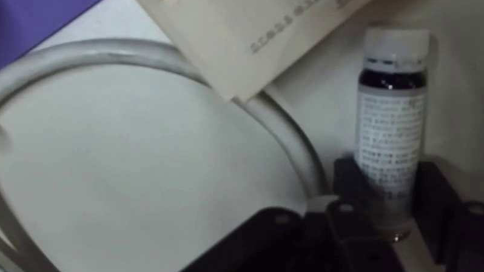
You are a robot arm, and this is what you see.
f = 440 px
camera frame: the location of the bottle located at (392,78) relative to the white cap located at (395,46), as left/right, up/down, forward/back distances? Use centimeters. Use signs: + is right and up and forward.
[0.0, -1.0, 0.2]

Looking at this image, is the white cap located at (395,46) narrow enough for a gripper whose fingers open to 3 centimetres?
Yes.

